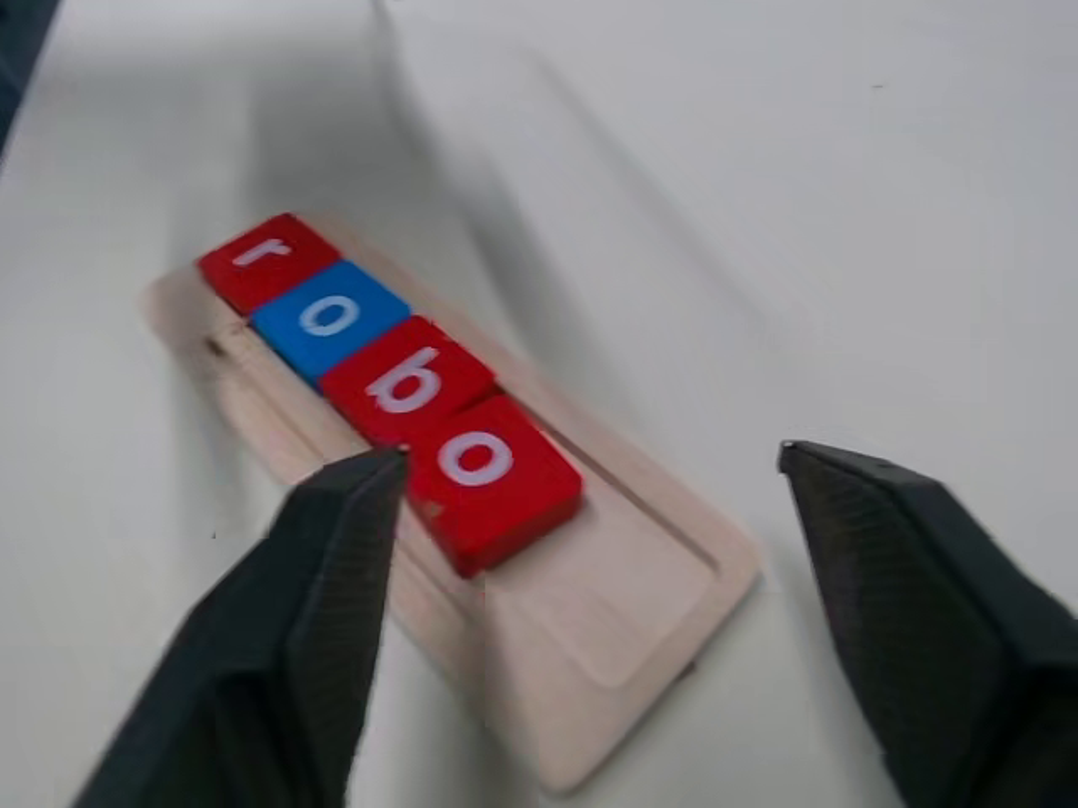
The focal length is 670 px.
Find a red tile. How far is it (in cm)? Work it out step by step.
Location: (275, 256)
Endpoints: (216, 290), (315, 232)
Apparent size = sqrt((315 - 216)^2 + (290 - 232)^2) = 115 px
Physical size: about 3.1 cm
Depth = focal length * physical size / apparent size = 670 * 3.1 / 115 = 18.1 cm
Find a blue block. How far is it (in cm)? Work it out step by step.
Location: (339, 310)
Endpoints: (280, 352), (374, 281)
Apparent size = sqrt((374 - 280)^2 + (352 - 281)^2) = 118 px
Physical size: about 3.0 cm
Depth = focal length * physical size / apparent size = 670 * 3.0 / 118 = 17.0 cm
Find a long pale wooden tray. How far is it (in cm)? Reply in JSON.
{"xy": [566, 640], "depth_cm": 12.8}
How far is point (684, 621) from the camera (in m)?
0.129
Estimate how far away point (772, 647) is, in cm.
13.0
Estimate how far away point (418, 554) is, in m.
0.140
